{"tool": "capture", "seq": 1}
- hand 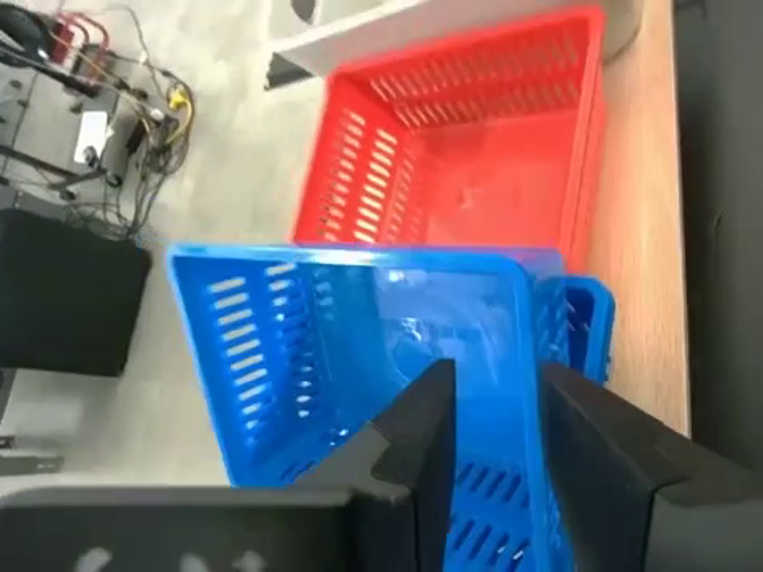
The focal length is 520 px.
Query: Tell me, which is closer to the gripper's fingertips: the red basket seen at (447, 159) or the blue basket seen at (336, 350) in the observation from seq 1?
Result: The blue basket.
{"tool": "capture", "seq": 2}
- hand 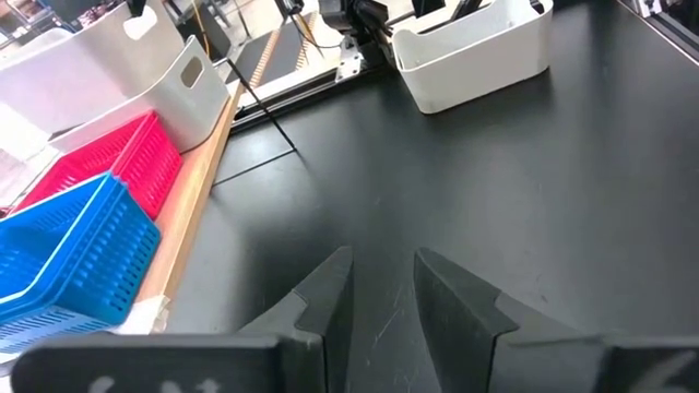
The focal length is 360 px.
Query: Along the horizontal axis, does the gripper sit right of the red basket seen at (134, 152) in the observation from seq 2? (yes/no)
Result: Yes.
